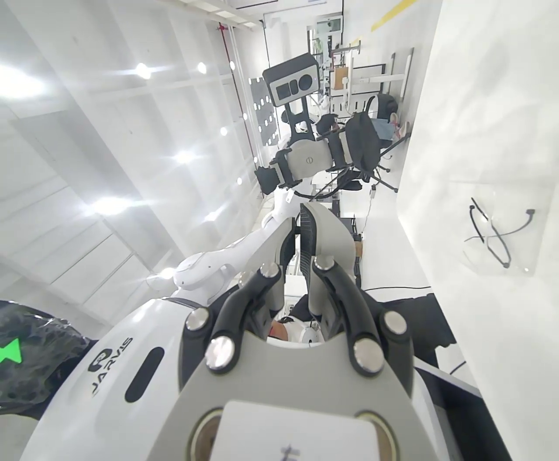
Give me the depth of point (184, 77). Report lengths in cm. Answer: The depth is 451.0 centimeters.
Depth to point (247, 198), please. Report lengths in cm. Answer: Its depth is about 617.3 centimeters.
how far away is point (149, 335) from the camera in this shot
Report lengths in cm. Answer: Around 34.6 centimeters.
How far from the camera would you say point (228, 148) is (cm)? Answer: Close to 551.8 centimeters.
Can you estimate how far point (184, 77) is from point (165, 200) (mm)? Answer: It's about 2907 millimeters.
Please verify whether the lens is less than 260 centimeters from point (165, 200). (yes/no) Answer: No
